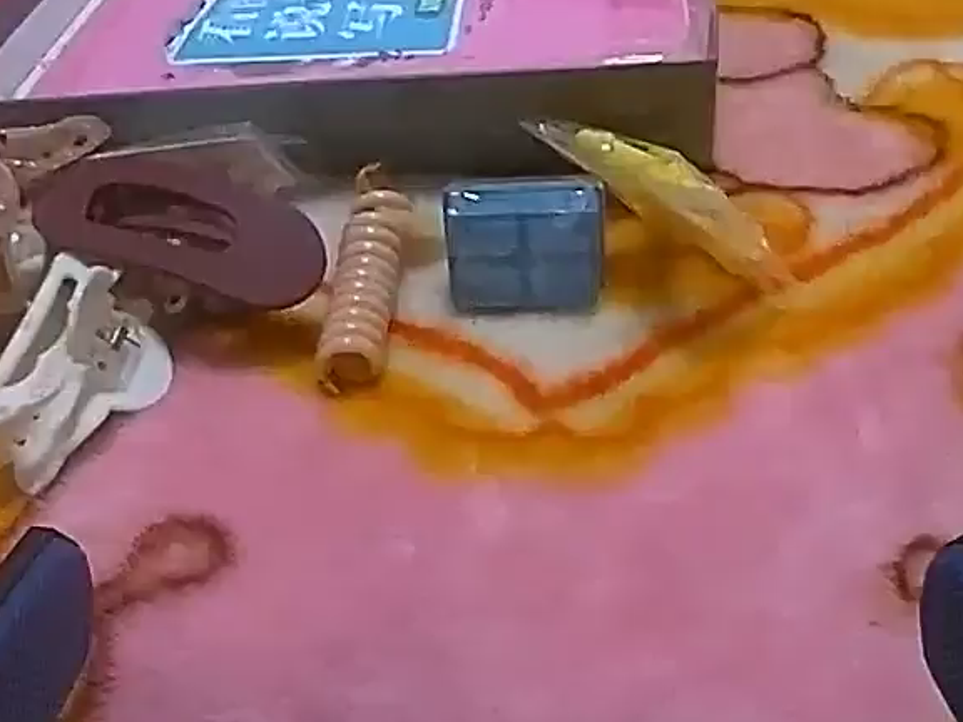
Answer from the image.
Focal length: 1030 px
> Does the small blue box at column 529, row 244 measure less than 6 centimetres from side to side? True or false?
true
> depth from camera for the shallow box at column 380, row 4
It's 43 centimetres away.
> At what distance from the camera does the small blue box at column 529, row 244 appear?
It's roughly 28 centimetres from the lens.
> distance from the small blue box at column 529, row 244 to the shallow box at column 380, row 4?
20 centimetres
